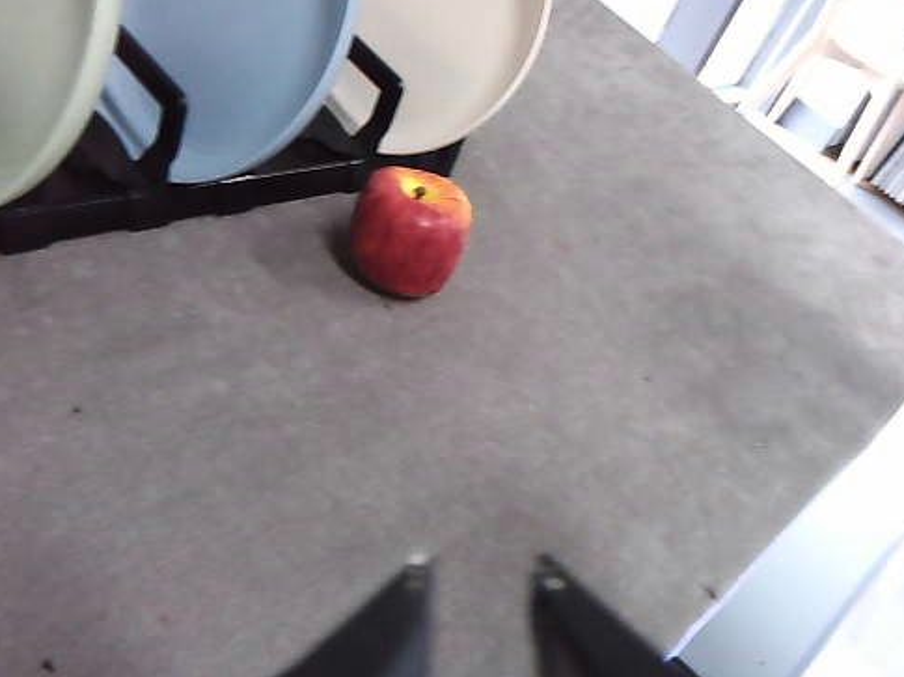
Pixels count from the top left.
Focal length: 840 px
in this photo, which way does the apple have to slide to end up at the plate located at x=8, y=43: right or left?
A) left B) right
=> A
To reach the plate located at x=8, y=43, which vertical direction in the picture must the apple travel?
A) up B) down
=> A
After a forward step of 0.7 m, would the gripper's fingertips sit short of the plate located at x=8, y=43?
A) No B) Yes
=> A
